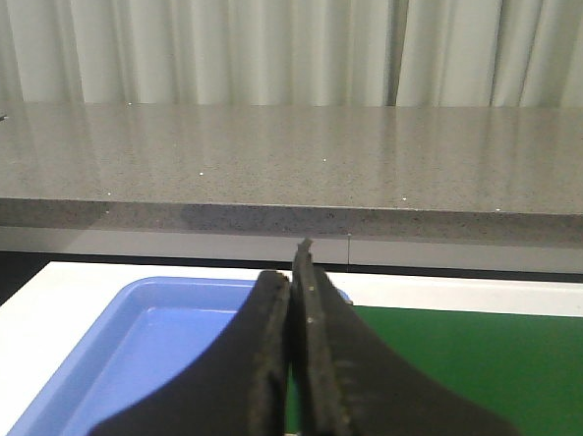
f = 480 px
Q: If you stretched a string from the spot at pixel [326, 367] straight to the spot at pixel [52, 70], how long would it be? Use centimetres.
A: 130.7 cm.
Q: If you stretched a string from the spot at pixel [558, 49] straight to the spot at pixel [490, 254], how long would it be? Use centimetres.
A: 71.4 cm.
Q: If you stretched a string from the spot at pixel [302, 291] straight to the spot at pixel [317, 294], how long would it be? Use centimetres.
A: 0.4 cm.
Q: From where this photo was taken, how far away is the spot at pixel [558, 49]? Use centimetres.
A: 106.3 cm.
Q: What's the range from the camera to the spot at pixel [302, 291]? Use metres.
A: 0.102 m.
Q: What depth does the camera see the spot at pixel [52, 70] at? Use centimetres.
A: 117.4 cm.
